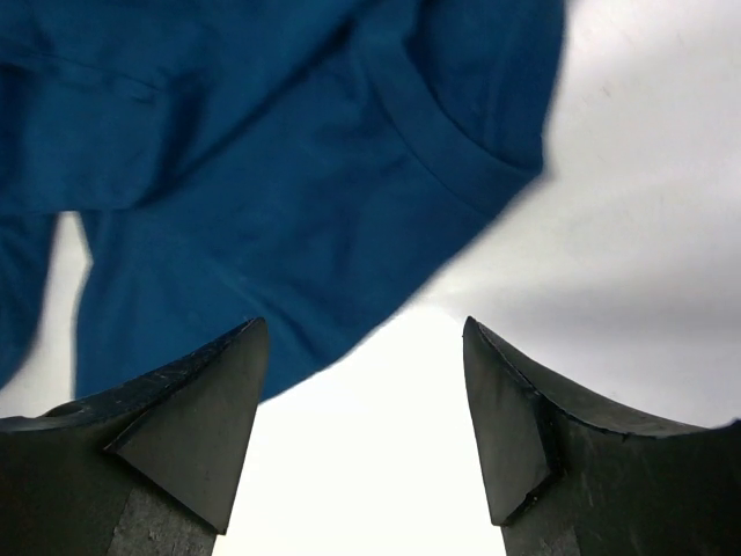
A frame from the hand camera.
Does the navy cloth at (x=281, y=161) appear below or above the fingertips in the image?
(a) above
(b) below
a
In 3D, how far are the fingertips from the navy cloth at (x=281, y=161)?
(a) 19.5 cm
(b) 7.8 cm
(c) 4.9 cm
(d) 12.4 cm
d
